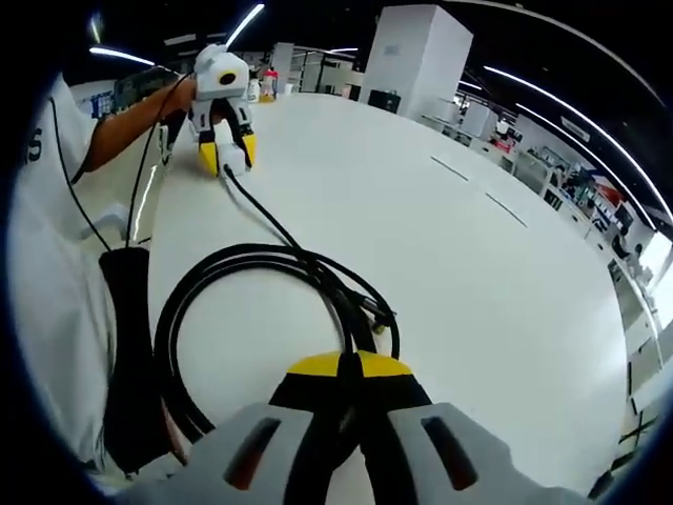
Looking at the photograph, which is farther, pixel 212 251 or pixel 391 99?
pixel 391 99

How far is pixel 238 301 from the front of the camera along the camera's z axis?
0.137 m

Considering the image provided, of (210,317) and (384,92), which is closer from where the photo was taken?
(210,317)

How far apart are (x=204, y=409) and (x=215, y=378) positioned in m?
0.022

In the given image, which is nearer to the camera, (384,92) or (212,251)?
(212,251)

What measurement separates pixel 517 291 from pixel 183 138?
70.5 cm

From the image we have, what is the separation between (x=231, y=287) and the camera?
0.469 ft

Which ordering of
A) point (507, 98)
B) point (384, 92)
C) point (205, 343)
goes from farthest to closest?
point (507, 98), point (384, 92), point (205, 343)

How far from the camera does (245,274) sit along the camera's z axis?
0.154m

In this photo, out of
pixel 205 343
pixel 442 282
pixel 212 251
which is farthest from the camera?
pixel 442 282

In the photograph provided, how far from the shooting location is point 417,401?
6.4cm

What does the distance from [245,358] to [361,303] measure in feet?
0.275

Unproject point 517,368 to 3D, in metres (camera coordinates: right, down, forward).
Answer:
(0.145, 0.096, 0.132)

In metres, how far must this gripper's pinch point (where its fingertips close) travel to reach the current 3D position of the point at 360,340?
0.009

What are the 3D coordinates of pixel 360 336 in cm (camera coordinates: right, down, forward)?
(0.7, 5.1, 13.7)

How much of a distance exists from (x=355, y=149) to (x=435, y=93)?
3.202 metres

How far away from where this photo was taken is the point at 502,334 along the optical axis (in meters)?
0.157

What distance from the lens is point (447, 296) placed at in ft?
0.585

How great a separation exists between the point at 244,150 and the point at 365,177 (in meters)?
0.180

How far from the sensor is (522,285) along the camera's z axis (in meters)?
0.213

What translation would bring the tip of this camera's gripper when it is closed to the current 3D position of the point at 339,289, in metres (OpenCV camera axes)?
(-0.019, -0.032, 0.028)

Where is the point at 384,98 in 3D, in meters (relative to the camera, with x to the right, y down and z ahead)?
(0.465, -2.122, 2.398)

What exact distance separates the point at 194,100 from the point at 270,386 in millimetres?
351

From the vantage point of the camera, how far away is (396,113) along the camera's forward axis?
8.413ft

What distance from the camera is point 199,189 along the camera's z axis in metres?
0.221

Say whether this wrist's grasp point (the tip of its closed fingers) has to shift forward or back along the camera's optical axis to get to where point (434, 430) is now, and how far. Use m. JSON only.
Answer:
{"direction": "back", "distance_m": 0.079}

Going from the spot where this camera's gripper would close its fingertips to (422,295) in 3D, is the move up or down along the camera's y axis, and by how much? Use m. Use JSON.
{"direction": "up", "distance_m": 0.024}
